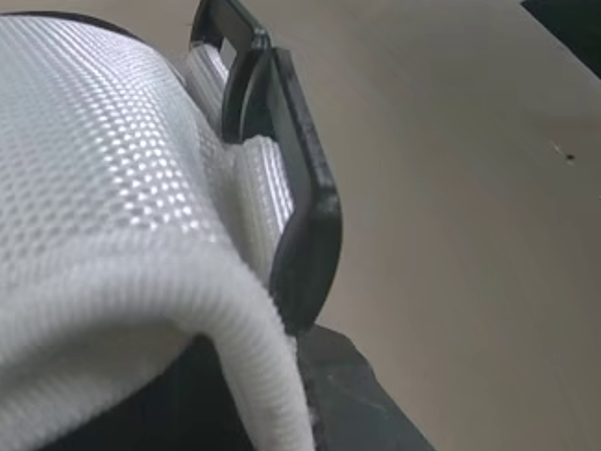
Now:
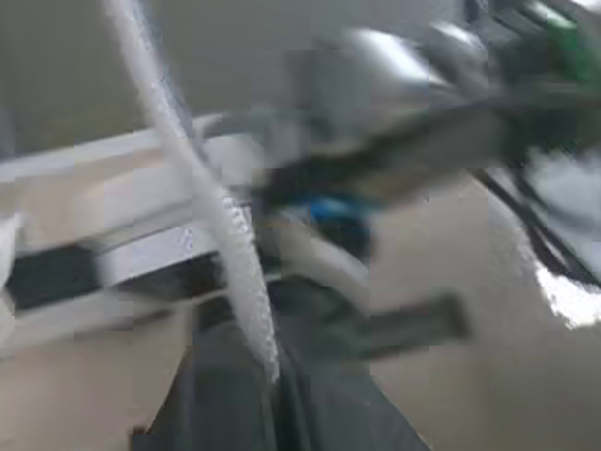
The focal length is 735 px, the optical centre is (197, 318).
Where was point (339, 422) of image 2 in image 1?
on the gripper
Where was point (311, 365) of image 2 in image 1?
on the gripper
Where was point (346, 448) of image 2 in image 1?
on the gripper
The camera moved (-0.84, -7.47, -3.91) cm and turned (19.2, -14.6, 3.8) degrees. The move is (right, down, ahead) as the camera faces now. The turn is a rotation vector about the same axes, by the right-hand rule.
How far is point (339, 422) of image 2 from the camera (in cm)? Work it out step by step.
Match in image 1: it moves with the camera, so can't triangulate
Depth by eye ≈ 6.7 cm
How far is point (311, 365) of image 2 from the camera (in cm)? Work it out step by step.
Match in image 1: it moves with the camera, so can't triangulate
Depth by eye ≈ 7.4 cm
